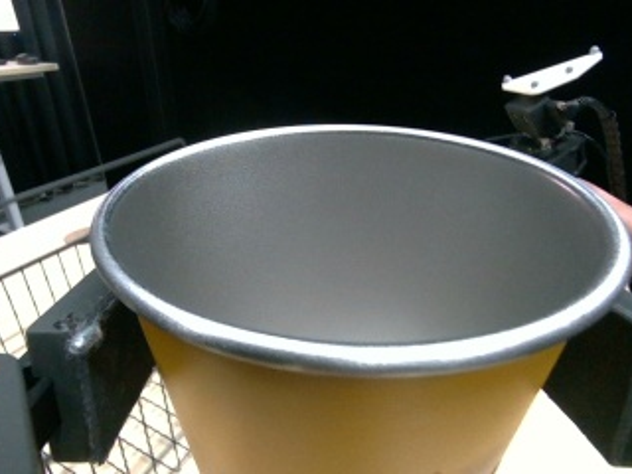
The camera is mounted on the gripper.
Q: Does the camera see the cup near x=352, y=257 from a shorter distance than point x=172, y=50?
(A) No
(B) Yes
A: (B)
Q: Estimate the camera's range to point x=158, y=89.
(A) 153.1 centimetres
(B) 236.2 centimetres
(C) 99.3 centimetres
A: (A)
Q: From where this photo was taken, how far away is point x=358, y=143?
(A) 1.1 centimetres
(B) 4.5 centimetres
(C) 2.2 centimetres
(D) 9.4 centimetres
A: (D)
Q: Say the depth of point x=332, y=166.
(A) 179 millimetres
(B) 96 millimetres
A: (B)
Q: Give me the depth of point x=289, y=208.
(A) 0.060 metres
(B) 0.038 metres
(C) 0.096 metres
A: (C)
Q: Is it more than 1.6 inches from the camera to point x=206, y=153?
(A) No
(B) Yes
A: (B)
